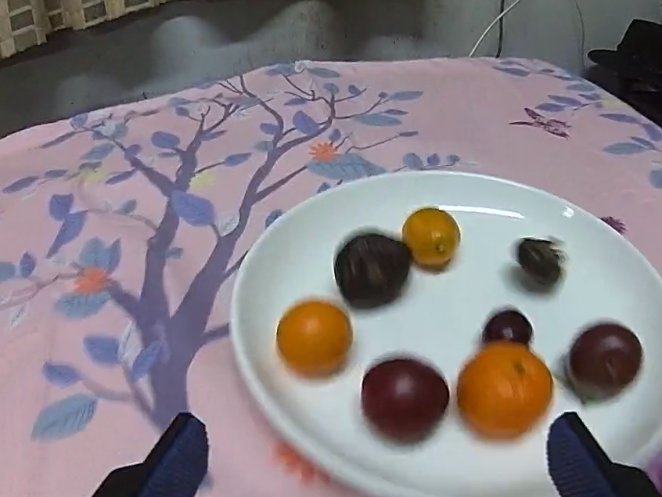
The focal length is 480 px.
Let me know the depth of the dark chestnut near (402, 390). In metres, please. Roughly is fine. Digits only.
0.20
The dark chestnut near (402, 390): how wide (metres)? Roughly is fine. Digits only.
0.04
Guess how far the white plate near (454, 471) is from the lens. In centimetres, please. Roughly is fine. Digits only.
20
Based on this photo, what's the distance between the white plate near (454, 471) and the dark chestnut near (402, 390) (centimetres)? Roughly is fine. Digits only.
5
